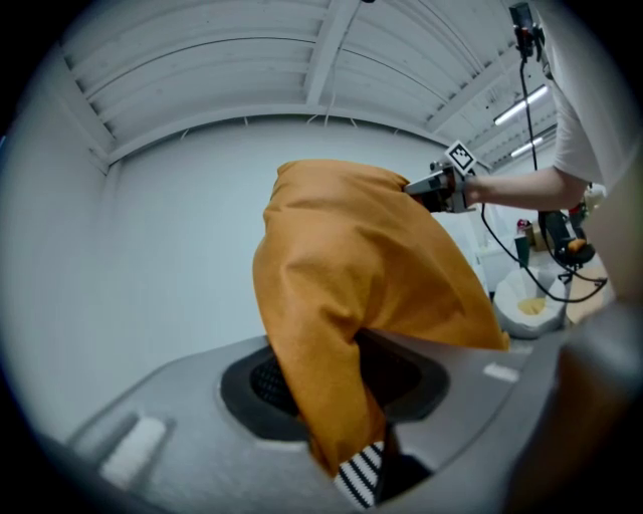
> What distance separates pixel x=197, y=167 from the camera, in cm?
It's 88.3cm away.
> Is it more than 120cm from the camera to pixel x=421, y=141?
yes
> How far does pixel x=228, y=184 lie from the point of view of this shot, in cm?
Roughly 95.9cm from the viewpoint.
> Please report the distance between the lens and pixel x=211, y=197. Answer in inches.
Pixel x=211, y=197 sits about 35.4in away.
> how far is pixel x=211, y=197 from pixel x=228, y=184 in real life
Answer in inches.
It's about 6.3in.
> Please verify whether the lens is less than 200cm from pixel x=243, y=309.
yes
